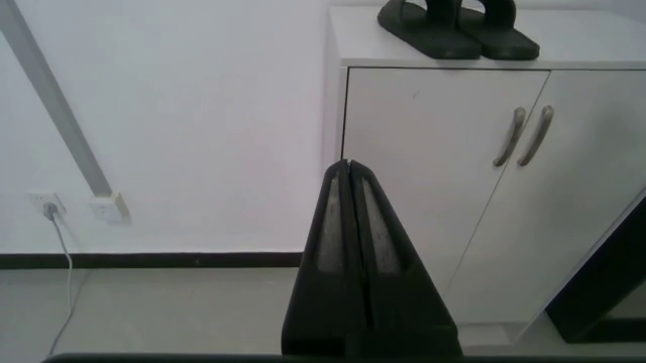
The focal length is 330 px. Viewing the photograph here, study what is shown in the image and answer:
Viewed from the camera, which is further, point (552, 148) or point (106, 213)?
point (106, 213)

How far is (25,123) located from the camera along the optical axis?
22.92 inches

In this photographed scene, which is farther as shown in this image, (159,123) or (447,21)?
(159,123)

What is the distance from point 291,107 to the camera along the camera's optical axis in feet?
1.888

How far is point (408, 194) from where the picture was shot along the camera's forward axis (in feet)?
1.330

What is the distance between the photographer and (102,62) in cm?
52.2

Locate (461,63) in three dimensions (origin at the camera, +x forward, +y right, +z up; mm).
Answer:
(304, 129, 112)

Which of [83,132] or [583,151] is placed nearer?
[583,151]

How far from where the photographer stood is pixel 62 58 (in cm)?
51.8

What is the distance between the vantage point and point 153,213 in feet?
2.366

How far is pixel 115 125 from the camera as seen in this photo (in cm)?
58.9

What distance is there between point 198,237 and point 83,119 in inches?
13.21

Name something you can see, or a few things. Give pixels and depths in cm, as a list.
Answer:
- black slippers [459,22]: 36.6 cm

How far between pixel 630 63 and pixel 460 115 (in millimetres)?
169

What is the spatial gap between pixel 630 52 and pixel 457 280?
1.210 feet

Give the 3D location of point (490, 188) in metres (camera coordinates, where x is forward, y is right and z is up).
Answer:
(0.407, 0.209, -0.005)

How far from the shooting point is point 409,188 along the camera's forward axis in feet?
1.310

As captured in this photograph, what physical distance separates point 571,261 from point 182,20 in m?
0.708
